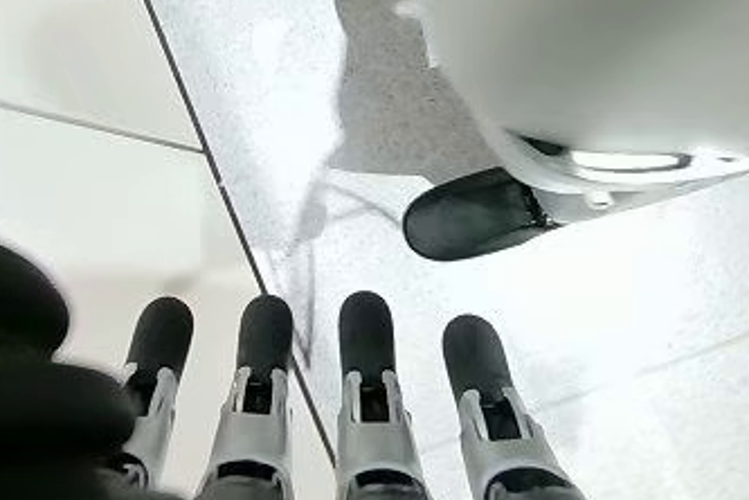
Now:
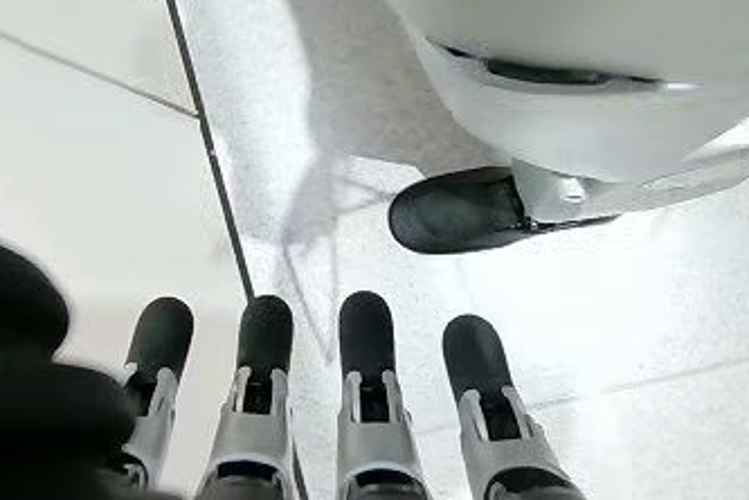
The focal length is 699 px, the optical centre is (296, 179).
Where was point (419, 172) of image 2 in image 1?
[426, 181]
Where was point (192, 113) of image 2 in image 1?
[196, 149]
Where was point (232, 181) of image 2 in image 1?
[240, 206]
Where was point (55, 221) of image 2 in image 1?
[97, 287]
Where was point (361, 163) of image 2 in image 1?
[367, 179]
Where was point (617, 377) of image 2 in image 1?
[649, 358]
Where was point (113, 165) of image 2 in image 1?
[139, 218]
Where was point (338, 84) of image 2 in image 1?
[338, 102]
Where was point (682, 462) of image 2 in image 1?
[723, 435]
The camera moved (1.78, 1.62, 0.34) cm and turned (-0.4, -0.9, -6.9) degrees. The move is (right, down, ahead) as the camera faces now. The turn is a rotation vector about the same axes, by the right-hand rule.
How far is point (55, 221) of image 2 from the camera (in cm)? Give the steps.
In image 1: (97, 287)
Lens distortion: small
Without the rotation = (97, 287) rotated by (0.4, 0.9, 6.9) degrees = (98, 258)
Disparity in x = 98 - 55 = 43 px
Pixels from centre = 98 - 296 = -198 px
Depth = (focal length × move right - pixels from centre × move ahead) / disparity = (699 × 1.78 - (-198) × 0.34) / 43 = (1244.22 - (-67.32)) / 43 = 1311.54 / 43 = 30.5 cm
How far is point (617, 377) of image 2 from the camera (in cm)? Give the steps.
In image 1: (649, 358)
Lens distortion: too large to triangulate
Depth by eye ≈ 54.6 cm
